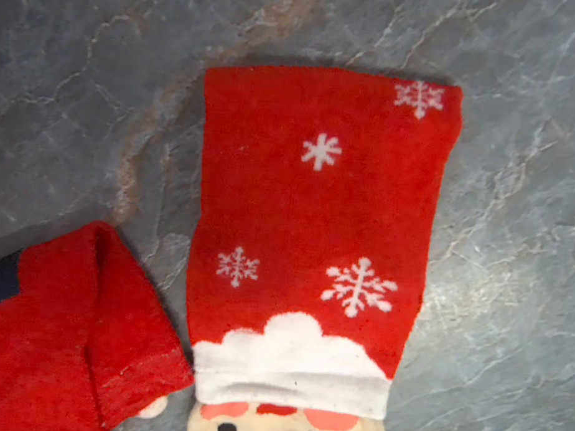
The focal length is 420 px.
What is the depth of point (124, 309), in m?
0.158
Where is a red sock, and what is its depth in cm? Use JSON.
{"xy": [42, 351], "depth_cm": 15.3}
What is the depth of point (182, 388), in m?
0.163
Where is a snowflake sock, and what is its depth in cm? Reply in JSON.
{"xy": [328, 146], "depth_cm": 13.4}
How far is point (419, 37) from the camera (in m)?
0.136
